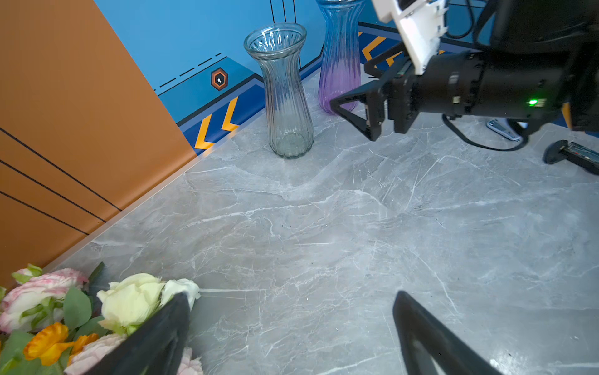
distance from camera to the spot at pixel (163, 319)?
About 7.2 centimeters from the camera.
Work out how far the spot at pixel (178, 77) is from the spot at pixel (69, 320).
41.5 centimeters or so.
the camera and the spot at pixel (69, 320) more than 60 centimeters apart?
No.
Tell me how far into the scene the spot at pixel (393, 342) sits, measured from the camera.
Roughly 27.2 centimeters from the viewpoint.
